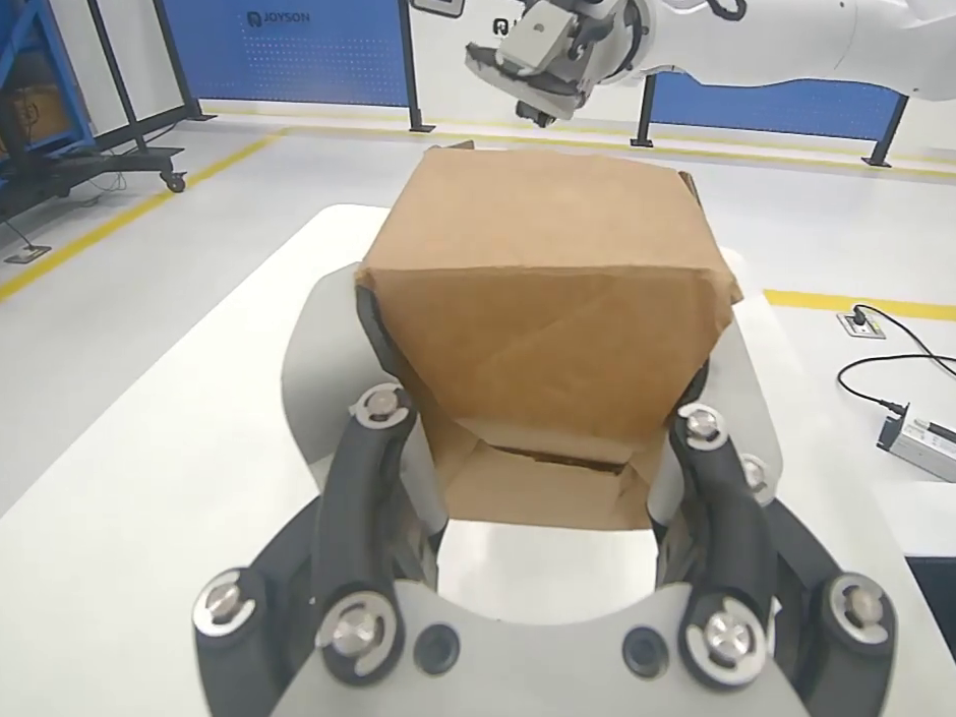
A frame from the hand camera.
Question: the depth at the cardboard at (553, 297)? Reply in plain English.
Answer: The depth is 9.1cm.

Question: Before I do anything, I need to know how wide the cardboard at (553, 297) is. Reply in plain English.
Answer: Something like 6.4cm.

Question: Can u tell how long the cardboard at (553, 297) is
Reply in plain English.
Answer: I'd put the cardboard at (553, 297) at 9.4cm.

